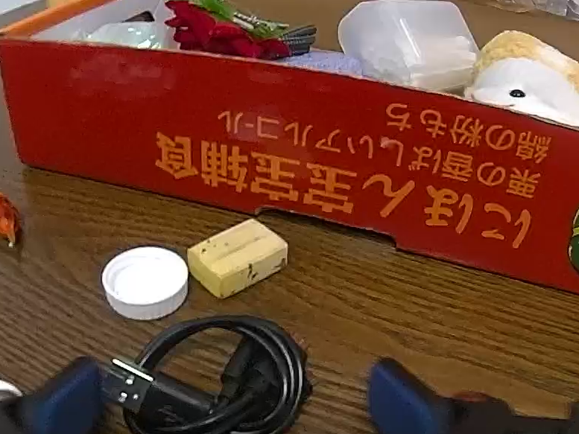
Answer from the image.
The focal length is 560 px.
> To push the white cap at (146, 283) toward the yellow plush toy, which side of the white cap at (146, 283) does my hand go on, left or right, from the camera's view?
left
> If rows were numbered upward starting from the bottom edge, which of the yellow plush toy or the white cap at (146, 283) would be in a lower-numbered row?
the white cap
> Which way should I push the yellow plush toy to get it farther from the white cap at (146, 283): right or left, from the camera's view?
right
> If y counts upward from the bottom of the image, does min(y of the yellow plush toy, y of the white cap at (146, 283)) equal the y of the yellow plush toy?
no
